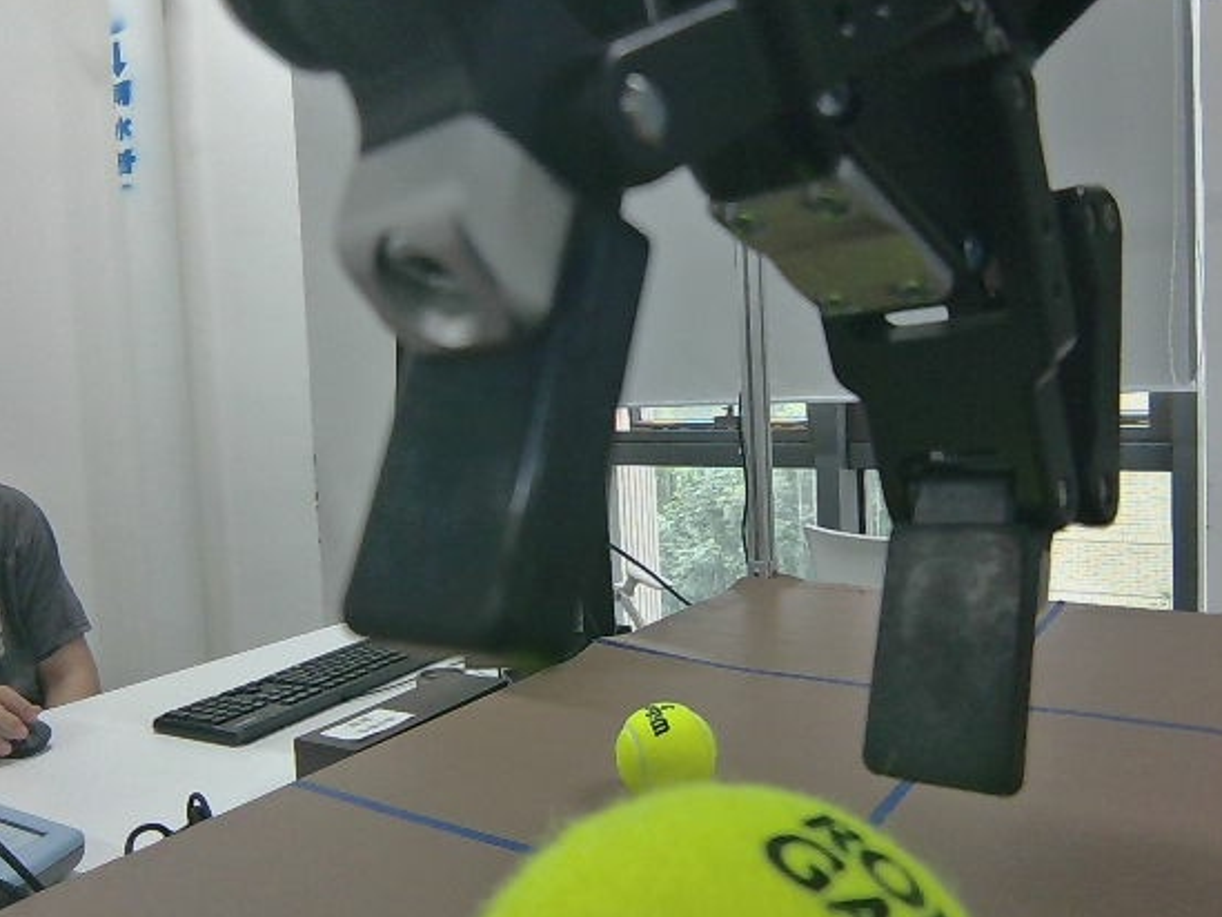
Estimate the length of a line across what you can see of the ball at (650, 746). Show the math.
Physical size ≈ 6.7 cm
Edges: (614, 754), (712, 734)
Size in the image = √((712 - 614)² + (754 - 734)²) = 100 px
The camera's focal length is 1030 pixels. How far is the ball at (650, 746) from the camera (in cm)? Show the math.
Depth = focal length × physical size / size in the image = 1030 × 6.7 / 100 = 69.0 cm
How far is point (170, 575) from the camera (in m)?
2.423
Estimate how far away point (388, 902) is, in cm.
58.5
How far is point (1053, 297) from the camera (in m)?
0.162
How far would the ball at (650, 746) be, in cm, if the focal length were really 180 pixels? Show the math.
Depth = focal length × physical size / size in the image = 180 × 6.7 / 100 = 12.1 cm
